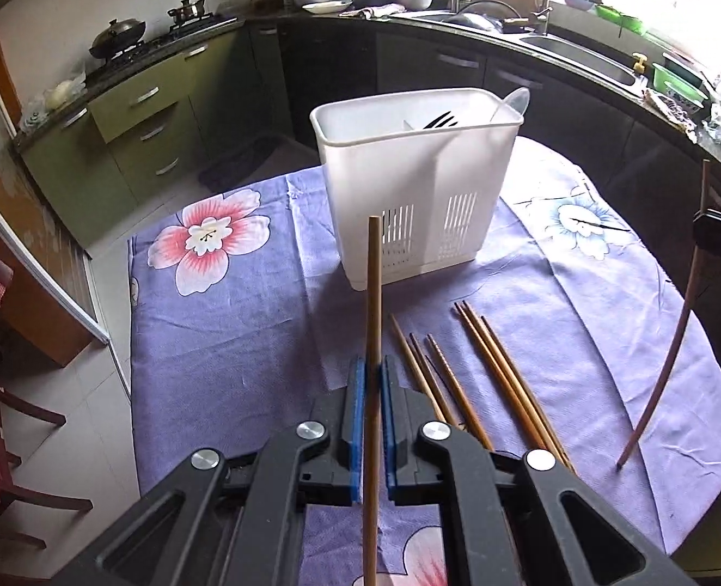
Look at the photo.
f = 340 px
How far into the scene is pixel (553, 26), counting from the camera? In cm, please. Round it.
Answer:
79 cm, roughly.
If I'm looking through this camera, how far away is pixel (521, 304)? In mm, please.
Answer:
Somewhere near 291 mm.
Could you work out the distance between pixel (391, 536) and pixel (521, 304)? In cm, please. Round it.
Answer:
Close to 23 cm.
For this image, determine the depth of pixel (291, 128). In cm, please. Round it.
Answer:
That's 163 cm.
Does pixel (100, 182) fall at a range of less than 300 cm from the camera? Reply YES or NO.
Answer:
YES
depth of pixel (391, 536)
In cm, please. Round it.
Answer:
Looks like 19 cm.
